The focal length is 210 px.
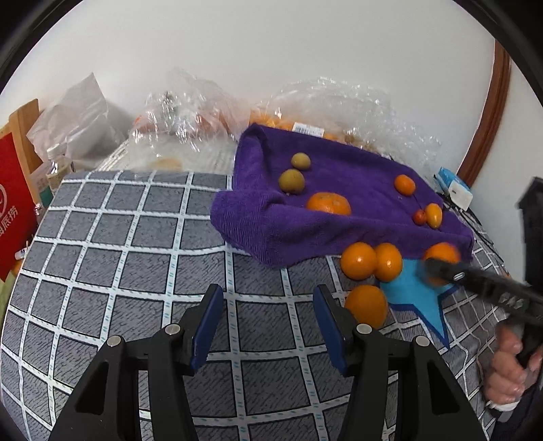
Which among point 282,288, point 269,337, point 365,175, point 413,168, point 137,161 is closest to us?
point 269,337

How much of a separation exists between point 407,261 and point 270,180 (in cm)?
17.8

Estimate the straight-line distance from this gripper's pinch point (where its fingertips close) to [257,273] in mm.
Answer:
21

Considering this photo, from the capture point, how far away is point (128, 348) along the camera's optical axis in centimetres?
6.2

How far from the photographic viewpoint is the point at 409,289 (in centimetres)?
16.6

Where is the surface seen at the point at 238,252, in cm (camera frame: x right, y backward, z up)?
(-2.3, -15.6, -1.3)

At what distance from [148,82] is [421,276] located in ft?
2.00

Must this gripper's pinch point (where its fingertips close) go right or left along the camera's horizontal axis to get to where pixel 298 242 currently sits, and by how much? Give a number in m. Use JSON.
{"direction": "right", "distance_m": 0.022}

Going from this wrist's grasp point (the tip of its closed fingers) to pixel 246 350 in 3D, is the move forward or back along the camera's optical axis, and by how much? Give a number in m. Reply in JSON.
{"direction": "back", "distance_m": 0.023}

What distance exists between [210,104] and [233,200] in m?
0.23

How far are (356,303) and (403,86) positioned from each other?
1.792ft

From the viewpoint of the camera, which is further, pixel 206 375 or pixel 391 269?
pixel 391 269

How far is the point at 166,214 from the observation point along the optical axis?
0.556 feet

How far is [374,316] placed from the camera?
11.7cm

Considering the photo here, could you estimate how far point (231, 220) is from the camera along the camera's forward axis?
0.423ft

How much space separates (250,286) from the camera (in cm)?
14.0

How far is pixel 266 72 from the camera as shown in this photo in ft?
1.12

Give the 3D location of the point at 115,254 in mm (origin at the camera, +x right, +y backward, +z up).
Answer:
(-119, -130, -15)

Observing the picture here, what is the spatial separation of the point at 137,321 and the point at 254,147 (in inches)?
7.80

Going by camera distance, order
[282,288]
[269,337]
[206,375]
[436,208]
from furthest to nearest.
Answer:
[436,208]
[282,288]
[269,337]
[206,375]

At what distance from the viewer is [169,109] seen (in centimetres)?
23.6

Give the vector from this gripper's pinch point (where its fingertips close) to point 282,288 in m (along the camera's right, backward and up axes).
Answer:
(0.010, -0.016, -0.003)

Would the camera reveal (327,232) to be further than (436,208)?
No

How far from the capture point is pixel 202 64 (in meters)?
0.32

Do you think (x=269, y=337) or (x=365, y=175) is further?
(x=365, y=175)

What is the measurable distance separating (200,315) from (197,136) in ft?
0.81

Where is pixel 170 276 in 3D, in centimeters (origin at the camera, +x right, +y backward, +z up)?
(-6.8, -13.3, -2.9)
